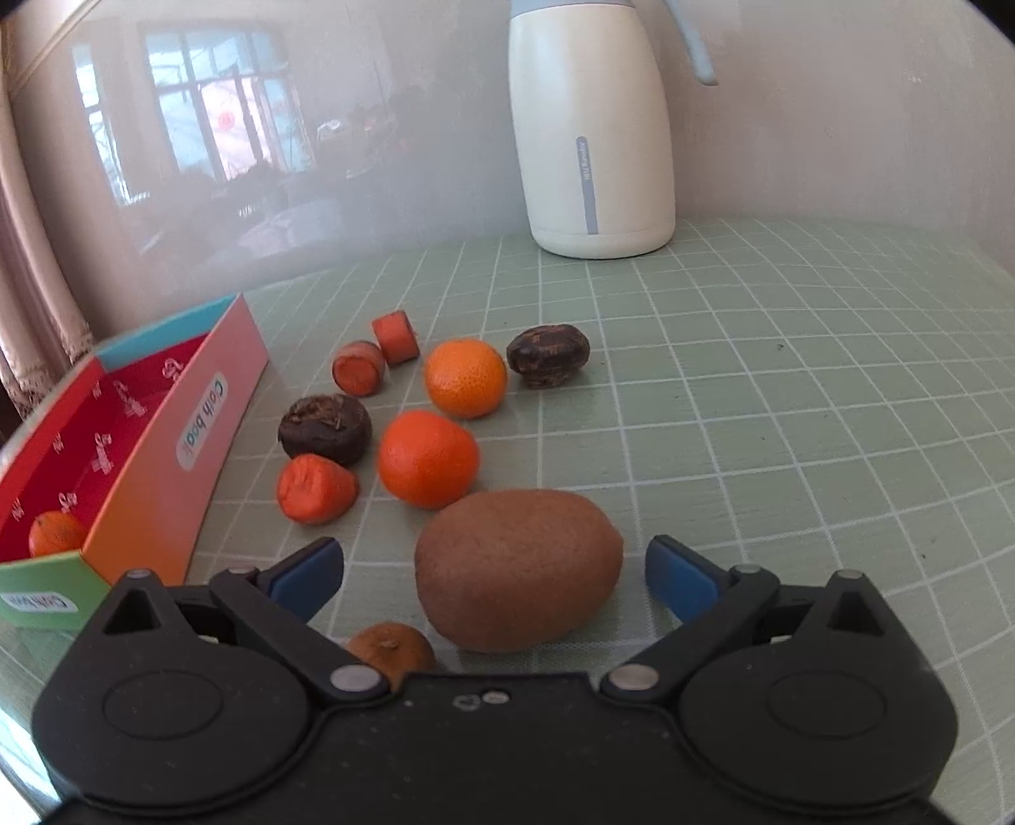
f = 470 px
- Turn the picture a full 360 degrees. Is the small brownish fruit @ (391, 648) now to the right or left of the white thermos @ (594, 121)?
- Left.
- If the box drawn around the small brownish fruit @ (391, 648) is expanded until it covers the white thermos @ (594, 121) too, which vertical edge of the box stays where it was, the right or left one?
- Left.
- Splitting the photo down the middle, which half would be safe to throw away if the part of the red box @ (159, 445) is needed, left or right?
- Right.
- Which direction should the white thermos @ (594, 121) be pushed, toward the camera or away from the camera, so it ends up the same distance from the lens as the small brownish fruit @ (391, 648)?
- Toward the camera.
